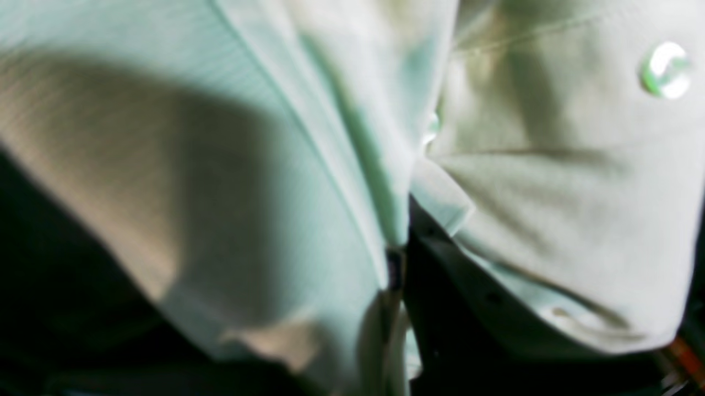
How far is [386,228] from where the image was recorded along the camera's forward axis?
0.087 m
